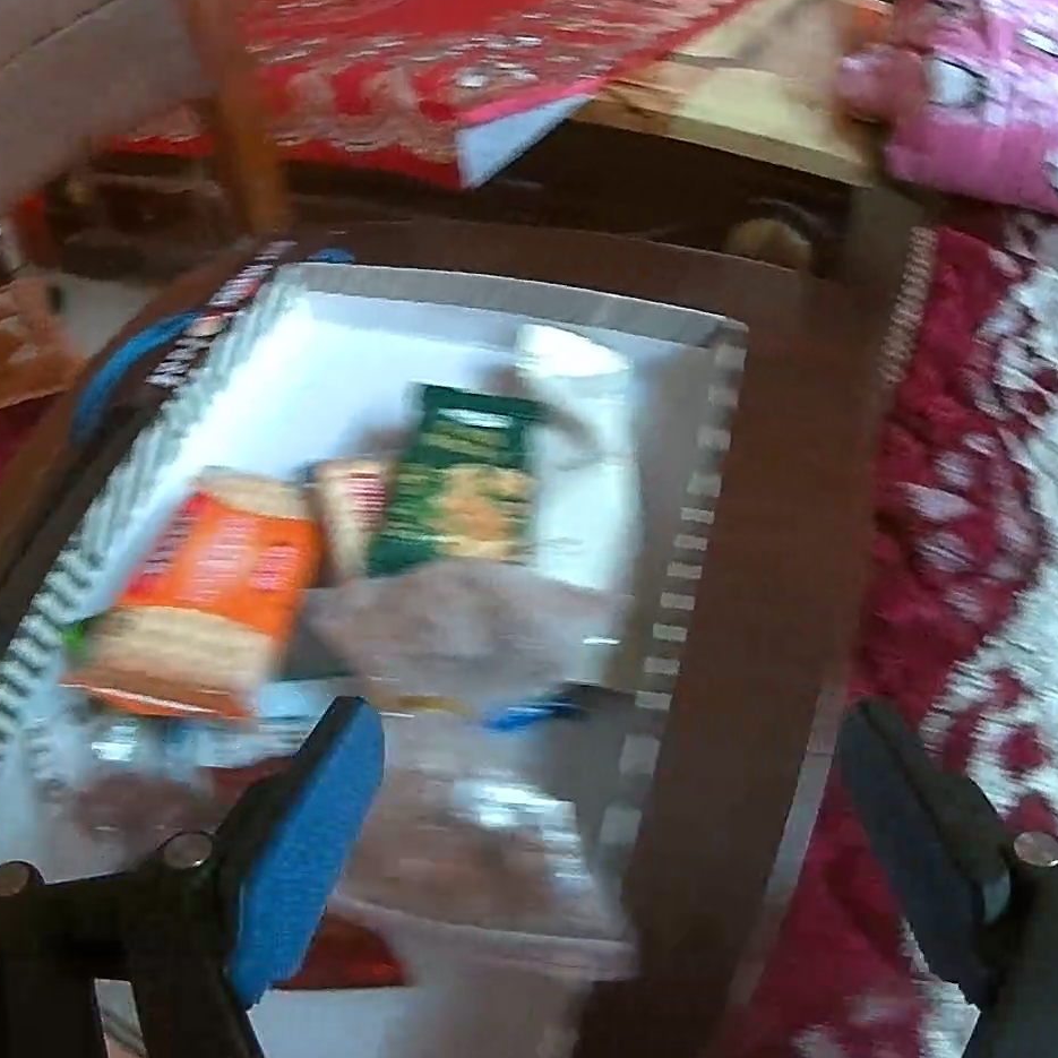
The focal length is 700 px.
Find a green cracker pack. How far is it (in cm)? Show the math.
Position in the image: (457, 484)
Edges: (385, 477), (533, 494)
Apparent size = √((533 - 385)² + (494 - 477)²) = 149 px
Real size ≈ 5.2 cm
Depth = focal length × real size / apparent size = 700 × 5.2 / 149 = 24.4 cm
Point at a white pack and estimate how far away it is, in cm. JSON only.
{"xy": [583, 432], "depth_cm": 26.7}
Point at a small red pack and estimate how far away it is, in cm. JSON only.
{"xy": [346, 506], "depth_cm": 22.6}
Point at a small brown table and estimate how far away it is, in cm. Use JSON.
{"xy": [797, 432], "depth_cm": 30.3}
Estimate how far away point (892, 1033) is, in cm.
17.2
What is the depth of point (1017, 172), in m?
0.379
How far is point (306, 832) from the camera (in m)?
0.080
